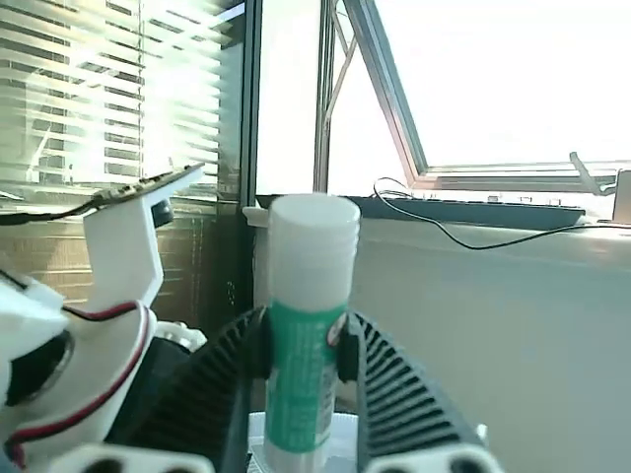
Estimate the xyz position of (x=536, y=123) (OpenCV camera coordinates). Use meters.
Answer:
(0.379, -0.205, 0.806)

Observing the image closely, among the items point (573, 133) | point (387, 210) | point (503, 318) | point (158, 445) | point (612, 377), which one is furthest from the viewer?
point (573, 133)

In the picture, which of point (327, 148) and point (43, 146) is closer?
point (43, 146)

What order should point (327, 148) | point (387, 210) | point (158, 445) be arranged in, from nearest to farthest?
point (158, 445)
point (387, 210)
point (327, 148)

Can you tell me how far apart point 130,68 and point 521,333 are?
0.635m

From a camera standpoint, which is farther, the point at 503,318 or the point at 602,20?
the point at 602,20

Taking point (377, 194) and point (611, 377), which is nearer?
point (611, 377)

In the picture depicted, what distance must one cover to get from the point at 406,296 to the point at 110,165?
18.27 inches

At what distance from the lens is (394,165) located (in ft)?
3.335

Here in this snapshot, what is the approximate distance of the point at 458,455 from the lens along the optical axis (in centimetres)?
7.4

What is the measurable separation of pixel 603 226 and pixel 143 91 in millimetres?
629

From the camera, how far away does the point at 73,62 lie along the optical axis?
24.24 inches

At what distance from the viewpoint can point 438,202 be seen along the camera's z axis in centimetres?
47.7

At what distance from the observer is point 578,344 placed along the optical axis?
415 millimetres

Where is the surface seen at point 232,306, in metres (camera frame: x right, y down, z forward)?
(-0.168, 0.124, 0.785)

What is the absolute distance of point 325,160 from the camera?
881mm

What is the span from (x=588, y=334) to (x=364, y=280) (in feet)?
0.883

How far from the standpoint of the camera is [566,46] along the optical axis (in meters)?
0.703

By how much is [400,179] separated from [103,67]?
63.7 cm

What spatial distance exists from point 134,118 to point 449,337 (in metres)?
0.543

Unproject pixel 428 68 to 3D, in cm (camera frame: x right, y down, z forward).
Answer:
(20.2, -33.6, 88.9)

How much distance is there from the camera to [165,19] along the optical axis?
0.686 meters

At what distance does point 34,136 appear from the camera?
0.592 metres
